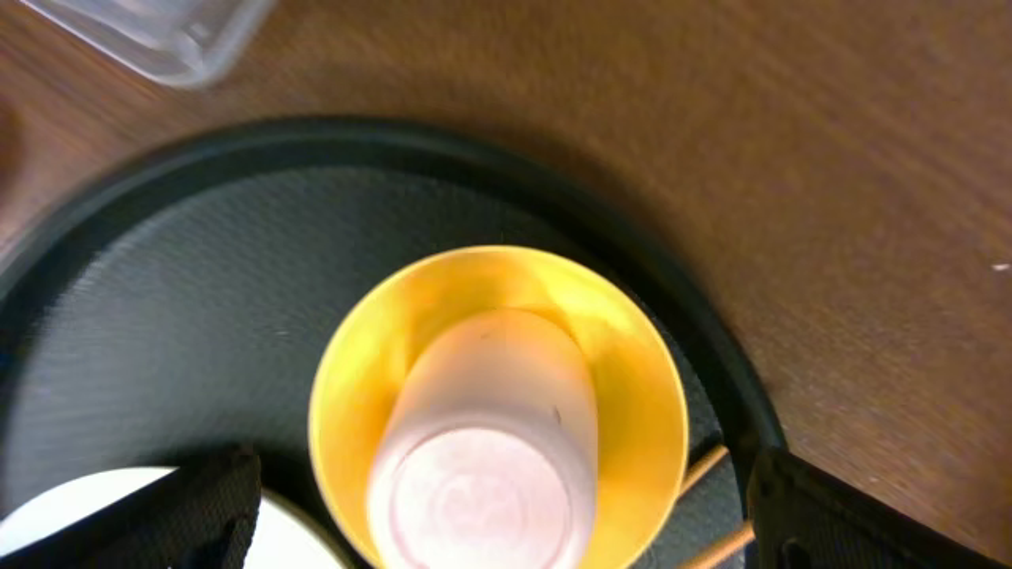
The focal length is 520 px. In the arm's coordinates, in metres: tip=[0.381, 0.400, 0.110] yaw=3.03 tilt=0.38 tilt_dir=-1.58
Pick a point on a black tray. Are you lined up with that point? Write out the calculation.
Black tray: pixel (184, 283)
Going straight down, the gripper lands at: (505, 424)
Gap right in the image: about -0.140 m
Gap up in the image: about 0.028 m
Image right, in the arm's axes = (cos(yaw), sin(yaw)) = (cos(3.03), sin(3.03)) = (-0.994, 0.111)
Image up, in the arm's axes = (-sin(yaw), cos(yaw)) = (-0.111, -0.994)
Move = gap right * image right + gap up * image up = -0.140 * (-0.994, 0.111) + 0.028 * (-0.111, -0.994) = (0.136, -0.043) m
Goal = tip + move = (0.381, 0.400) + (0.136, -0.043) = (0.517, 0.357) m
Length of the move = sqrt(0.136^2 + (-0.043)^2) = 0.143 m
Lined up (within 0.02 m)? 0.143 >= 0.02, so no
